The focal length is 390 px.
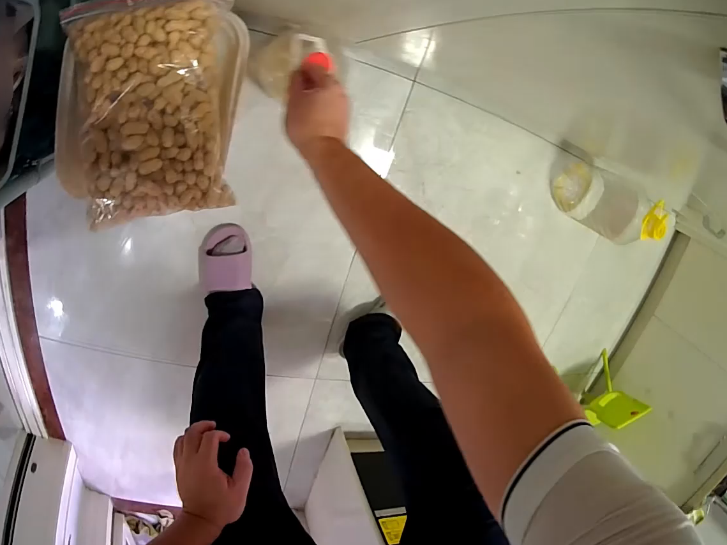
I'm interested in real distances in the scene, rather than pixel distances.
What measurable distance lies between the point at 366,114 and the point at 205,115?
1.448ft

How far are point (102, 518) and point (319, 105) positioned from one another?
1518 mm

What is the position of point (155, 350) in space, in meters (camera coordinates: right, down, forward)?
(-0.506, 0.194, 0.846)

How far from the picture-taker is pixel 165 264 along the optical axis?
78.7 cm

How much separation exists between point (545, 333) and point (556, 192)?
54.7 centimetres

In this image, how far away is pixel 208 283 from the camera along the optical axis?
803 mm

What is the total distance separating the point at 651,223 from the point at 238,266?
927 millimetres

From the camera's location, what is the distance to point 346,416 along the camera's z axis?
1151mm

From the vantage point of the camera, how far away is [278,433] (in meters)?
1.17

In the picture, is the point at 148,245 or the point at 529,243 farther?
the point at 529,243

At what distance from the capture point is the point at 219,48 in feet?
1.30

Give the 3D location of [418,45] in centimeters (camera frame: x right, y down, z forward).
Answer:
(10.5, -46.6, 70.5)

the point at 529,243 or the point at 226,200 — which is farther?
the point at 529,243

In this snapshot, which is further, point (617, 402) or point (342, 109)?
point (617, 402)

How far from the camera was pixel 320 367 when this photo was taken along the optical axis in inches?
40.74

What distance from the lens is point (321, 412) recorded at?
1126mm

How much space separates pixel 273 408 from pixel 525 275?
0.88 metres

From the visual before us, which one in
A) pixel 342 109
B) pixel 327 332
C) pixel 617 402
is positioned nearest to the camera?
pixel 342 109

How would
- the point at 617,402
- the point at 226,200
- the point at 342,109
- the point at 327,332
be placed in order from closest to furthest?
the point at 342,109, the point at 226,200, the point at 327,332, the point at 617,402

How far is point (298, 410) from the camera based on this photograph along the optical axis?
1117 millimetres

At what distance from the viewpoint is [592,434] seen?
0.20 metres

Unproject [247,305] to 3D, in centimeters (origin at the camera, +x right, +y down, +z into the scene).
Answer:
(-24.3, 7.0, 79.4)

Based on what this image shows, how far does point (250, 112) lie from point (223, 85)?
304 millimetres
